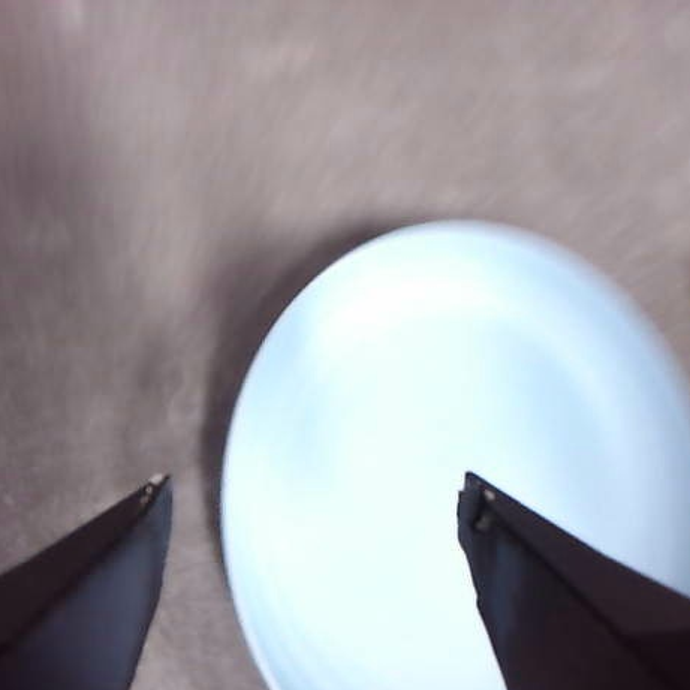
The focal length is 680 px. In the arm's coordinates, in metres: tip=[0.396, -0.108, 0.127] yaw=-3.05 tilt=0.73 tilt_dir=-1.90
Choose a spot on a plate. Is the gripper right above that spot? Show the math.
Plate: pixel (457, 347)
Spot straight below the gripper: (218, 526)
Offset right in the image ≈ 0.096 m
Offset up in the image ≈ 0.073 m
Image right, in the arm's axes = (cos(yaw), sin(yaw)) = (cos(-3.05), sin(-3.05)) = (-0.996, -0.091)
Image up, in the arm's axes = (-sin(yaw), cos(yaw)) = (0.091, -0.996)
Move = offset right × image right + offset up × image up = 0.096 × (-0.996, -0.091) + 0.073 × (0.091, -0.996) = (-0.089, -0.081) m
New position = tip + move = (0.396, -0.108) + (-0.089, -0.081) = (0.307, -0.189) m
Distance to move = √((-0.089)² + (-0.081)²) = 0.120 m
Lined up (within 0.02 m)? 0.120 ≥ 0.02, so no
